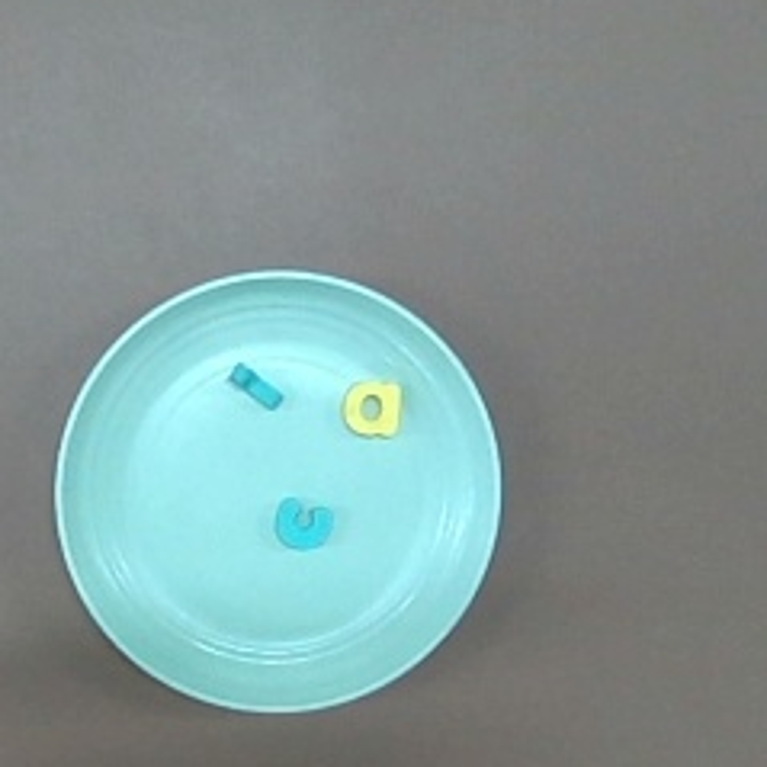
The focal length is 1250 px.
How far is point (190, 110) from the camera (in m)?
0.549
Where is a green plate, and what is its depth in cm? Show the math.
Position in the image: (181, 460)
Edges: (56, 491), (499, 491)
Span in pixels = 499 - 56 = 443 px
True span ≈ 19.7 cm
Depth = focal length · true span / span in pixels = 1250 · 19.7 / 443 = 55.6 cm
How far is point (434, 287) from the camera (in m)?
0.565
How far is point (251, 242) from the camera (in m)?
0.558
